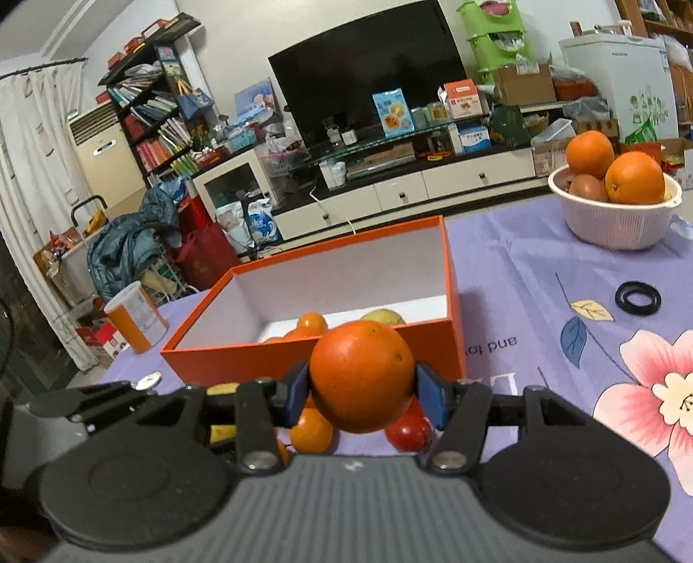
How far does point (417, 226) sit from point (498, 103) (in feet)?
4.901

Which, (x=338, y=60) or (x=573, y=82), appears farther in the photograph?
(x=338, y=60)

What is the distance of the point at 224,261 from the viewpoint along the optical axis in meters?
1.660

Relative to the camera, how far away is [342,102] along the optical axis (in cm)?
161.0

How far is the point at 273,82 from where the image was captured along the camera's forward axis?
184.5 cm

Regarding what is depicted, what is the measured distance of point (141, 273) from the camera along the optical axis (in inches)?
49.46

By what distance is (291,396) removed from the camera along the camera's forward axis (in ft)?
0.341

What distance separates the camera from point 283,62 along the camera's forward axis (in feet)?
4.884

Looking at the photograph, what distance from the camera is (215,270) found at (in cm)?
163.5

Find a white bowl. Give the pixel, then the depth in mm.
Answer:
(620, 225), 284 mm

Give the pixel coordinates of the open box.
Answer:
(453, 299)

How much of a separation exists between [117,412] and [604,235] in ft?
1.669

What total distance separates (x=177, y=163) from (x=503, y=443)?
2.398 m

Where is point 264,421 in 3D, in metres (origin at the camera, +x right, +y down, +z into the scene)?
(-0.023, 0.033, 0.072)

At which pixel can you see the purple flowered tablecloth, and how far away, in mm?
[542,269], 352 mm

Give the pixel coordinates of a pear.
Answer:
(383, 315)

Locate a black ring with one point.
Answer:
[638, 297]

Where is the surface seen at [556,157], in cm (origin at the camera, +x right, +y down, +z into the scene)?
(97.4, -63.8, 126.8)

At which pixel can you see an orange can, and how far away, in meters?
[137, 318], 0.532 meters

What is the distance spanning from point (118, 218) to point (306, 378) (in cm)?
181.4

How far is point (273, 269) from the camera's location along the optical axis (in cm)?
40.6

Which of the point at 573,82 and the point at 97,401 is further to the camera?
the point at 573,82

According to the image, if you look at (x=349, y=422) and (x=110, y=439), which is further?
(x=349, y=422)
